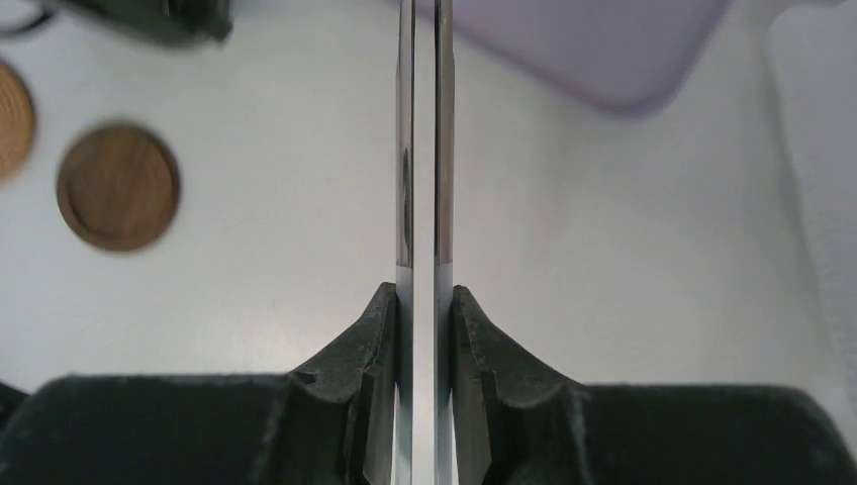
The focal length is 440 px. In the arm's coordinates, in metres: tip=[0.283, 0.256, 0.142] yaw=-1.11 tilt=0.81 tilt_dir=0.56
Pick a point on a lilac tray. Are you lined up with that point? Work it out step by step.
Lilac tray: at (614, 50)
Going straight down, the gripper lands at: (448, 251)
Gap right in the picture ≈ 0.102 m
Gap up in the picture ≈ 0.126 m
Picture right, in the arm's axes = (cos(yaw), sin(yaw)) = (cos(-1.11), sin(-1.11)) = (0.445, -0.896)
Picture up, in the arm's axes = (-sin(yaw), cos(yaw)) = (0.896, 0.445)
Move = gap right × picture right + gap up × picture up = 0.102 × (0.445, -0.896) + 0.126 × (0.896, 0.445) = (0.158, -0.035) m
Goal = tip + move = (0.283, 0.256) + (0.158, -0.035) = (0.441, 0.221) m
Distance to move = √(0.158² + (-0.035)²) = 0.162 m
Lined up (within 0.02 m)? 0.162 ≥ 0.02, so no
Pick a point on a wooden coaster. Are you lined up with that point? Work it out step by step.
Wooden coaster: at (117, 182)
Going straight down, the gripper lands at: (448, 251)
Gap right in the picture ≈ -0.231 m
Gap up in the picture ≈ 0.045 m
Picture right, in the arm's axes = (cos(yaw), sin(yaw)) = (cos(-1.11), sin(-1.11)) = (0.445, -0.896)
Picture up, in the arm's axes = (-sin(yaw), cos(yaw)) = (0.896, 0.445)
Move = gap right × picture right + gap up × picture up = -0.231 × (0.445, -0.896) + 0.045 × (0.896, 0.445) = (-0.062, 0.227) m
Goal = tip + move = (0.283, 0.256) + (-0.062, 0.227) = (0.221, 0.483) m
Distance to move = √((-0.062)² + 0.227²) = 0.235 m
Lined up (within 0.02 m)? 0.235 ≥ 0.02, so no
